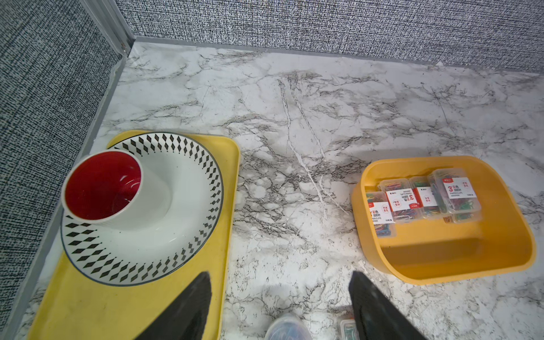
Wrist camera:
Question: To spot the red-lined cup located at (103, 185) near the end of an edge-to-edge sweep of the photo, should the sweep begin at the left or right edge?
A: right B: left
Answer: A

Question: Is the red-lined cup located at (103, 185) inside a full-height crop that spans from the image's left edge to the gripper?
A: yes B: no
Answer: A

